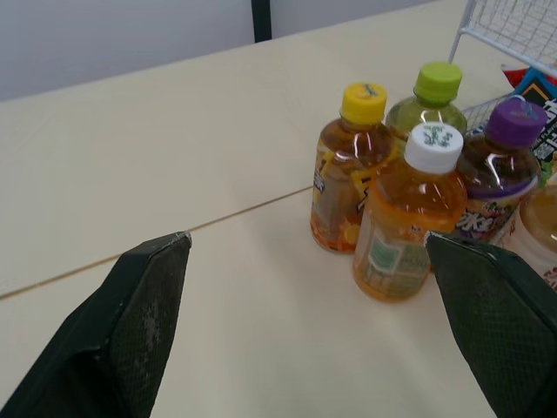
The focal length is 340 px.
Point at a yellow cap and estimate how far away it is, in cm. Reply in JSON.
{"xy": [364, 102], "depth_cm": 22.1}
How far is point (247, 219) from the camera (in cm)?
36.6
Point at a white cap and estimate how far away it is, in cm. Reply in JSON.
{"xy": [433, 147], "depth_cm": 18.6}
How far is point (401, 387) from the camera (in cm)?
25.0
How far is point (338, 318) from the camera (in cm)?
28.7
